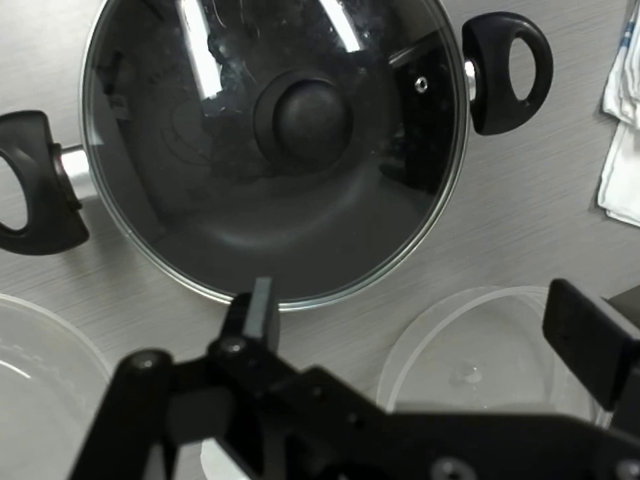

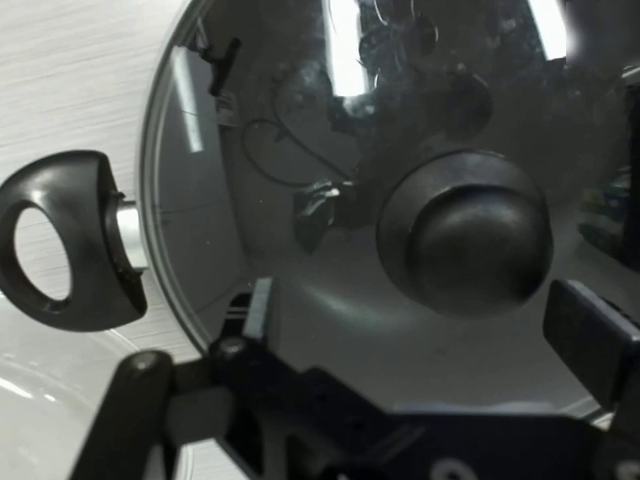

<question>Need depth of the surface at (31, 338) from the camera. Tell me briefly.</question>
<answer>Looks like 31.7 centimeters.</answer>
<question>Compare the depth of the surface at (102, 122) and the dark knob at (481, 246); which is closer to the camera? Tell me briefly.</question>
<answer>The closer one is the dark knob at (481, 246).</answer>
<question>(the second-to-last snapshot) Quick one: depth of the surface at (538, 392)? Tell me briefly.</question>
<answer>That's 54.0 centimeters.</answer>
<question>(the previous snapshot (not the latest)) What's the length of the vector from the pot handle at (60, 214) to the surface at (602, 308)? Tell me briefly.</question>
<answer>Approximately 27.6 centimeters.</answer>
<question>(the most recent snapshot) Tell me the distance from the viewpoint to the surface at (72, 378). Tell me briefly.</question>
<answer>The depth is 31.9 centimeters.</answer>
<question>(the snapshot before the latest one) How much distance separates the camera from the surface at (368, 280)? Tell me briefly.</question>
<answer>Approximately 34.0 centimeters.</answer>
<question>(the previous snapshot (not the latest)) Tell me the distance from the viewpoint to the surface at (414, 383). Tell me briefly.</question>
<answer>Roughly 48.9 centimeters from the viewpoint.</answer>
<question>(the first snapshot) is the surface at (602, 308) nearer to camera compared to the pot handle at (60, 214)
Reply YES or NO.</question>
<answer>YES</answer>
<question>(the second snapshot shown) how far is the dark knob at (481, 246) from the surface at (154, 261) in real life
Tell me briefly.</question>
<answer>Around 13.9 centimeters, point to point.</answer>
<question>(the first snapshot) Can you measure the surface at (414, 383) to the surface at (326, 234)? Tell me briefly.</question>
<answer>Around 22.2 centimeters.</answer>
